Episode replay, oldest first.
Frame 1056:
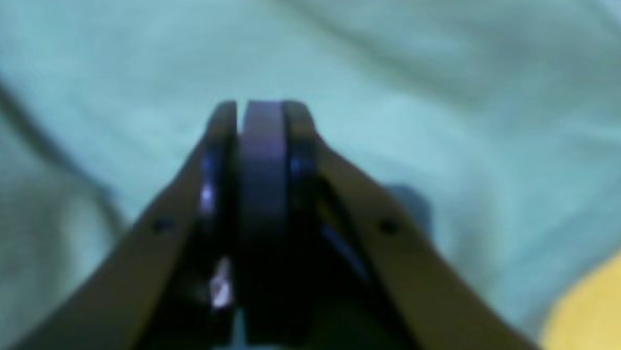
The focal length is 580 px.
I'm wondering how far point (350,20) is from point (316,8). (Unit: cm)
0.9 centimetres
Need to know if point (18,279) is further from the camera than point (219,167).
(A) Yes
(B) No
A
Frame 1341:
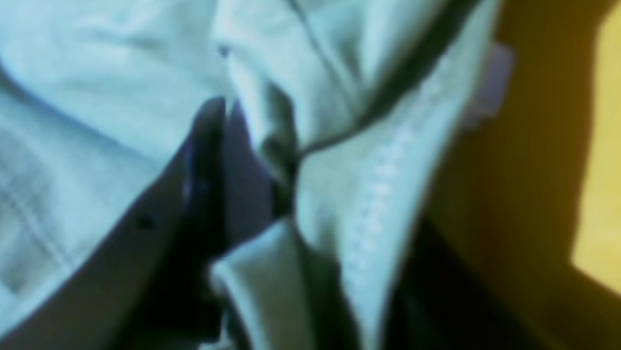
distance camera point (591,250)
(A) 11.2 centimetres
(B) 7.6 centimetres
A
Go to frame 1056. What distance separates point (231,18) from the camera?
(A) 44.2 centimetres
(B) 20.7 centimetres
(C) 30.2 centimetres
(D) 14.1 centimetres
D
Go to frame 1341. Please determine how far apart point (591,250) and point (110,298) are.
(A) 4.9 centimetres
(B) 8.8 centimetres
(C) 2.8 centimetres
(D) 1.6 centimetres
B
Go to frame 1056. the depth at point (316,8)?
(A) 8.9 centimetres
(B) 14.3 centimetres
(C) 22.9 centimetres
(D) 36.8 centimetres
B
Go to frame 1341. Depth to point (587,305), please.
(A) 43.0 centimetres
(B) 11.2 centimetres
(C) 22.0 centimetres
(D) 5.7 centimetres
B
